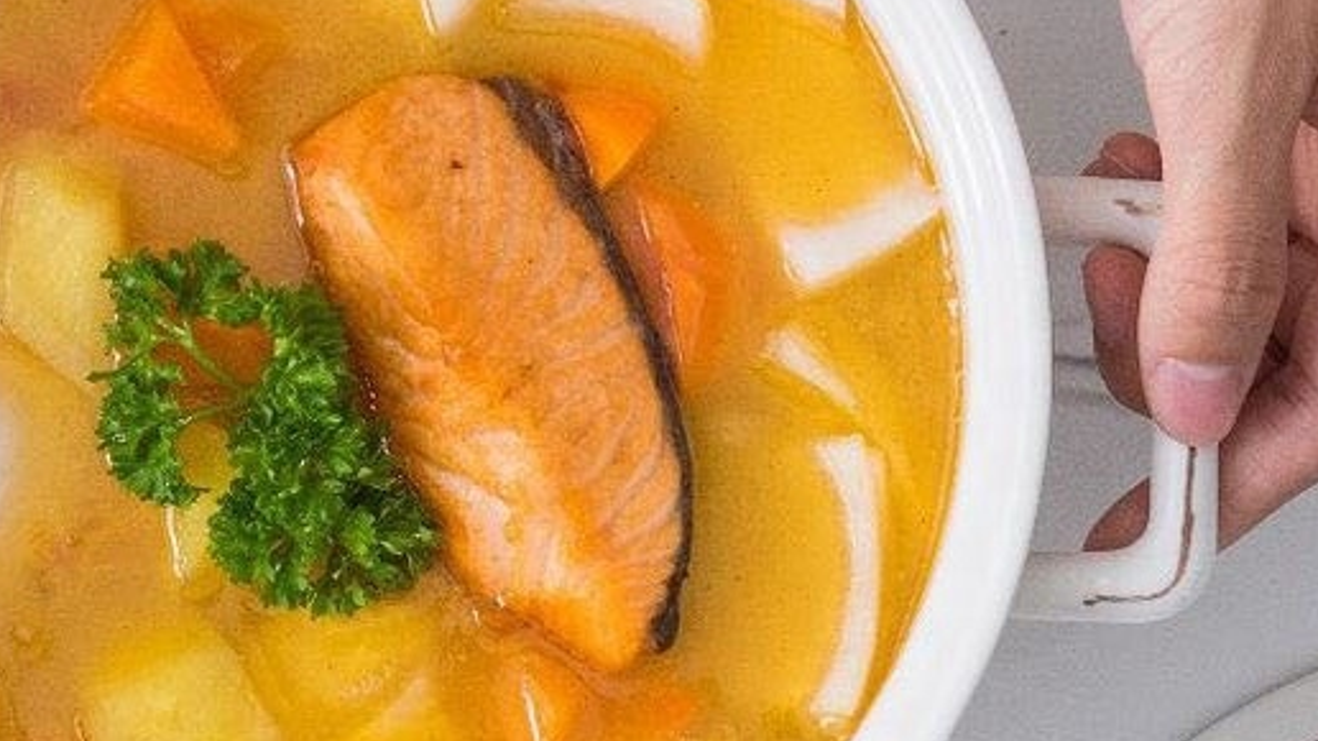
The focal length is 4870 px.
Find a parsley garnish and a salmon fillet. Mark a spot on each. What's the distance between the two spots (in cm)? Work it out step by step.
Parsley garnish: pixel (272, 427), depth ≈ 65.8 cm
Salmon fillet: pixel (509, 353), depth ≈ 65.6 cm
Gap across the image ≈ 3.4 cm
Depth gap = 65.8 - 65.6 = 0.2 cm
Total distance = √(gap across the image² + depth gap²) = √(3.4² + 0.2²) = 3.4 cm
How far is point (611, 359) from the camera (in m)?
0.663
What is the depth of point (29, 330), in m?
0.668
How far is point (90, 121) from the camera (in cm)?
66.9
